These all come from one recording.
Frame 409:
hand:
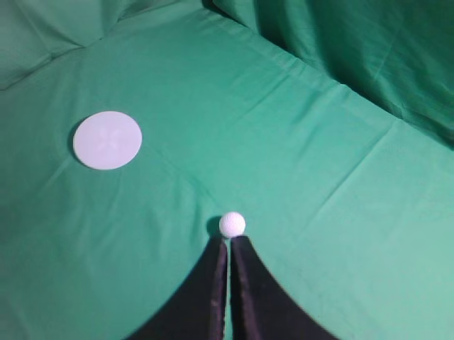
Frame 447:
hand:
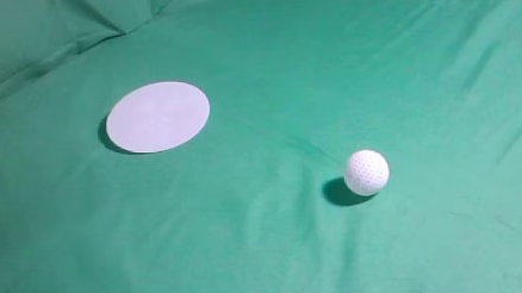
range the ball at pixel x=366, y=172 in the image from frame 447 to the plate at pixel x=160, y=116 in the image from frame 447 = 29.5 centimetres
